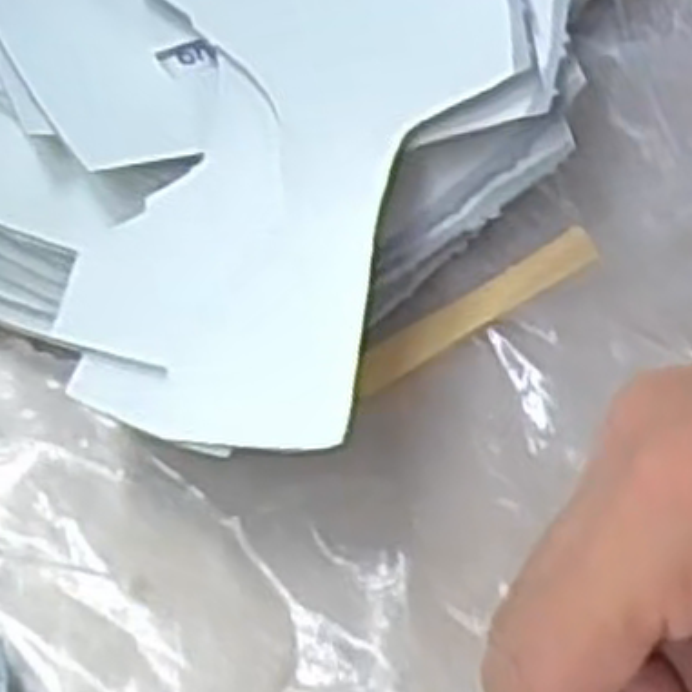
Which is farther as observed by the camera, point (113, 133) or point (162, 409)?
point (113, 133)

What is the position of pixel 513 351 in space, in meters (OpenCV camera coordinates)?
(0.038, 0.001, 0.322)

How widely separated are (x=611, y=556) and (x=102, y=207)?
150 mm

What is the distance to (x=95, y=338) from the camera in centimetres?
30.0

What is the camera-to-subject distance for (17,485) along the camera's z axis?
305mm

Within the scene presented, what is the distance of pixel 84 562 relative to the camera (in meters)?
0.295

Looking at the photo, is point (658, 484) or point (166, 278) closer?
point (658, 484)

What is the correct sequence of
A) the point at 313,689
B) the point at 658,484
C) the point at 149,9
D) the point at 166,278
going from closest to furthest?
the point at 658,484, the point at 313,689, the point at 166,278, the point at 149,9

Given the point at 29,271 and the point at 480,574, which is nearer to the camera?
the point at 480,574

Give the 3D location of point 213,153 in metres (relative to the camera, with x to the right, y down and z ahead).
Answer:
(-0.031, -0.044, 0.324)

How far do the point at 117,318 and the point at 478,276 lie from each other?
0.089m

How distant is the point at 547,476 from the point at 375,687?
58 mm

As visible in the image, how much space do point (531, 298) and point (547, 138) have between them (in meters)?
0.042

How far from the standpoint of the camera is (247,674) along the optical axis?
0.918 ft

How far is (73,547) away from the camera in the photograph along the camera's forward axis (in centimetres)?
29.7

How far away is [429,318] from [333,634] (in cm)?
8.1

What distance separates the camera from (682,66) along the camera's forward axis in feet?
1.251

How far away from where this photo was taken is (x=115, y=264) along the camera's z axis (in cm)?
31.0

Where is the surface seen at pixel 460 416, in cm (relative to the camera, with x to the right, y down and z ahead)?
(2.5, 1.6, 31.2)

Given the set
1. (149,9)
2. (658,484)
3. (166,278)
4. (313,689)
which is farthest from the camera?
(149,9)

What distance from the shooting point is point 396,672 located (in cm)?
27.8

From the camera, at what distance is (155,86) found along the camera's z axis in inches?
13.32

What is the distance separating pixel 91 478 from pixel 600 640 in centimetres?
12.9
